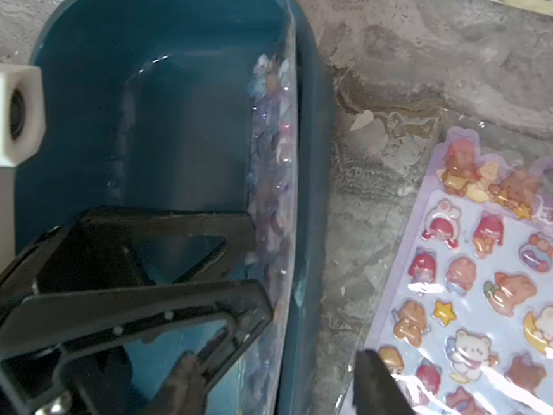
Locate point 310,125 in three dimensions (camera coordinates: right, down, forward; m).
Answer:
(0.014, -0.032, 0.169)

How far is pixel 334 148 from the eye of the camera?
218 mm

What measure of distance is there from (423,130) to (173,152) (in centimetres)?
14.3

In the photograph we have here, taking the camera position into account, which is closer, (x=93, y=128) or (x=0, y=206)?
(x=0, y=206)

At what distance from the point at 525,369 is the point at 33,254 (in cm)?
20.2

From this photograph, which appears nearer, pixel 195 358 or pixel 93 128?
pixel 195 358

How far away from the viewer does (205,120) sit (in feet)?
0.80

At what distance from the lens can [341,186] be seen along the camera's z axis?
0.712ft

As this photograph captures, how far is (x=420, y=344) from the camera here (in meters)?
0.20

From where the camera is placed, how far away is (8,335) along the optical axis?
0.424 feet

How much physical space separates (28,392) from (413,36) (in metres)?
0.20

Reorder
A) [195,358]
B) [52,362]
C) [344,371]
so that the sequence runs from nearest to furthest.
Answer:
[195,358] → [52,362] → [344,371]

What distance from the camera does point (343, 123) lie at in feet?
0.71

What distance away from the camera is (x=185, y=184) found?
25.1 centimetres

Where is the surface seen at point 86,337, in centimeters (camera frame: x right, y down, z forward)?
(-5.7, 3.5, 13.7)

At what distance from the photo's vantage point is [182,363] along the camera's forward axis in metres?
0.10

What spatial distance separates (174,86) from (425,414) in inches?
8.15

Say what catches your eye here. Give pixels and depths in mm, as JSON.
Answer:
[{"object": "box", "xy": [158, 35], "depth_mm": 239}]
